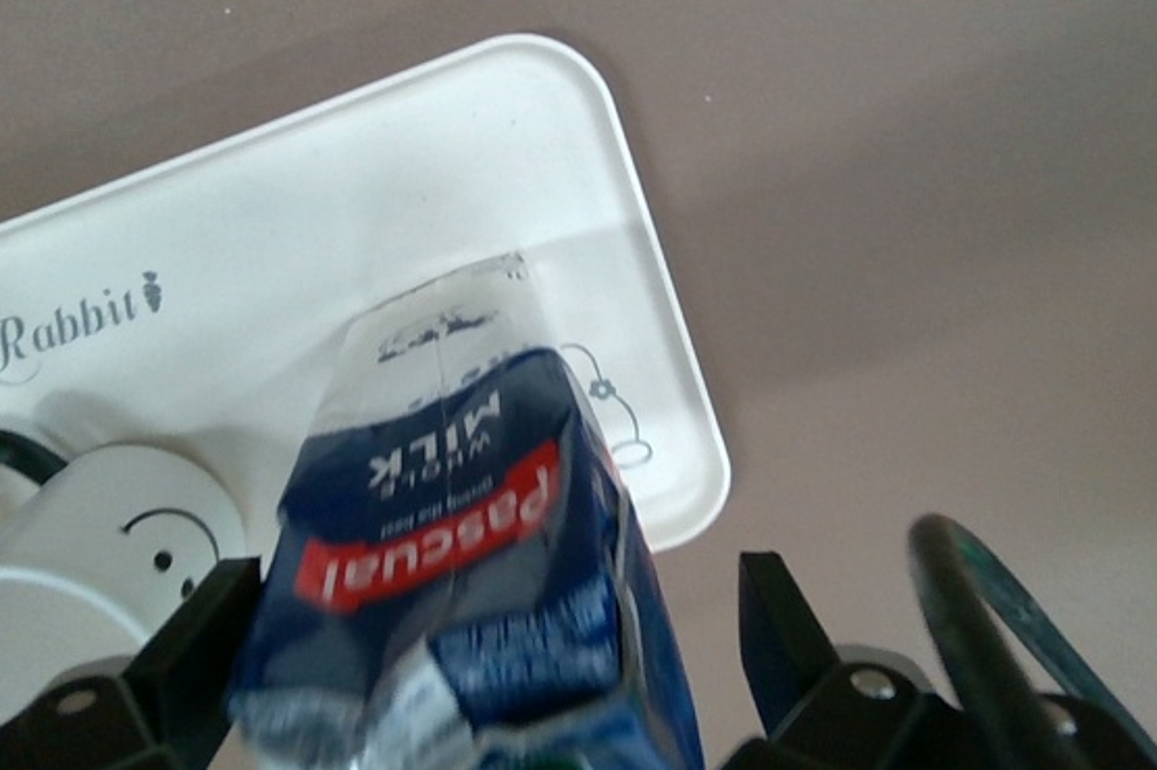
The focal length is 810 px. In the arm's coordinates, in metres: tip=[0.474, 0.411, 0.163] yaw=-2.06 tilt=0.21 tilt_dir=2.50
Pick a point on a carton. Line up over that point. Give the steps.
Carton: at (469, 500)
Going straight down, the gripper lands at: (533, 304)
Error right in the image: about -0.003 m
Error up in the image: about 0.028 m (measured parallel to the ground, though from here the point appears below the landing spot)
Image right, in the arm's axes = (cos(yaw), sin(yaw)) = (cos(-2.06), sin(-2.06)) = (-0.470, -0.883)
Image up, in the arm's axes = (-sin(yaw), cos(yaw)) = (0.883, -0.470)
Move = error right * image right + error up * image up = -0.003 * (-0.470, -0.883) + 0.028 * (0.883, -0.470) = (0.026, -0.011) m
New position = tip + move = (0.474, 0.411) + (0.026, -0.011) = (0.500, 0.400) m
Length of the move = sqrt(0.026^2 + (-0.011)^2) = 0.028 m
Lined up already (within 0.02 m)? 0.028 >= 0.02, so no
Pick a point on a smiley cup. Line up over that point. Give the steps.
Smiley cup: at (71, 571)
Going straight down, the gripper lands at: (533, 304)
Error right in the image: about -0.148 m
Error up in the image: about -0.064 m
Image right, in the arm's axes = (cos(yaw), sin(yaw)) = (cos(-2.06), sin(-2.06)) = (-0.470, -0.883)
Image up, in the arm's axes = (-sin(yaw), cos(yaw)) = (0.883, -0.470)
Move = error right * image right + error up * image up = -0.148 * (-0.470, -0.883) + (-0.064) * (0.883, -0.470) = (0.013, 0.161) m
New position = tip + move = (0.474, 0.411) + (0.013, 0.161) = (0.487, 0.572) m
Length of the move = sqrt(0.013^2 + 0.161^2) = 0.162 m
Lined up already (within 0.02 m)? 0.162 >= 0.02, so no
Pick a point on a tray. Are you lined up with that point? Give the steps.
Tray: at (404, 211)
Going straight down, the gripper lands at: (533, 304)
Error right in the image: about -0.048 m
Error up in the image: about 0.035 m
Image right, in the arm's axes = (cos(yaw), sin(yaw)) = (cos(-2.06), sin(-2.06)) = (-0.470, -0.883)
Image up, in the arm's axes = (-sin(yaw), cos(yaw)) = (0.883, -0.470)
Move = error right * image right + error up * image up = -0.048 * (-0.470, -0.883) + 0.035 * (0.883, -0.470) = (0.053, 0.026) m
New position = tip + move = (0.474, 0.411) + (0.053, 0.026) = (0.527, 0.437) m
Length of the move = sqrt(0.053^2 + 0.026^2) = 0.059 m
Lined up (within 0.02 m)? 0.059 >= 0.02, so no
